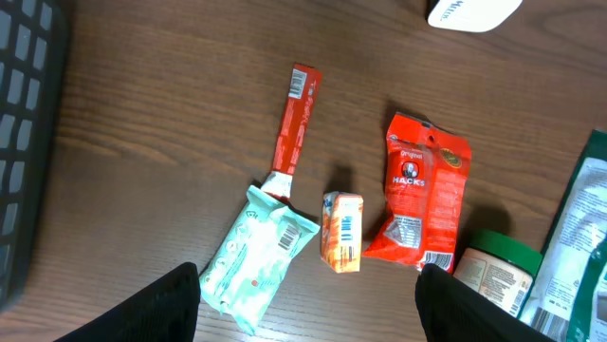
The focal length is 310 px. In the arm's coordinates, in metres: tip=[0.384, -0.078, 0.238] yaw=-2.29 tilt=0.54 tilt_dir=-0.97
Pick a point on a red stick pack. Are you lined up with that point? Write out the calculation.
Red stick pack: at (306, 77)
Going straight down, the gripper lands at: (272, 217)
Offset right in the picture ≈ 0.036 m
Offset up in the picture ≈ 0.154 m
Picture right, in the arm's axes = (cos(yaw), sin(yaw)) = (cos(-2.29), sin(-2.29)) = (-0.659, -0.752)
Picture up, in the arm's axes = (-sin(yaw), cos(yaw)) = (0.752, -0.659)
Move = offset right · picture right + offset up · picture up = 0.036 · (-0.659, -0.752) + 0.154 · (0.752, -0.659) = (0.092, -0.129) m
New position = tip + move = (0.384, -0.078) + (0.092, -0.129) = (0.476, -0.207) m
Distance to move = √(0.092² + (-0.129)²) = 0.158 m
Lined up (within 0.02 m)? 0.158 ≥ 0.02, so no
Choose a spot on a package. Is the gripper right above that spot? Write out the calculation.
Package: at (429, 152)
Going straight down, the gripper lands at: (272, 217)
Offset right in the picture ≈ 0.166 m
Offset up in the picture ≈ 0.071 m
Picture right, in the arm's axes = (cos(yaw), sin(yaw)) = (cos(-2.29), sin(-2.29)) = (-0.659, -0.752)
Picture up, in the arm's axes = (-sin(yaw), cos(yaw)) = (0.752, -0.659)
Move = offset right · picture right + offset up · picture up = 0.166 · (-0.659, -0.752) + 0.071 · (0.752, -0.659) = (-0.056, -0.172) m
New position = tip + move = (0.384, -0.078) + (-0.056, -0.172) = (0.328, -0.250) m
Distance to move = √((-0.056)² + (-0.172)²) = 0.181 m
Lined up (within 0.02 m)? 0.181 ≥ 0.02, so no
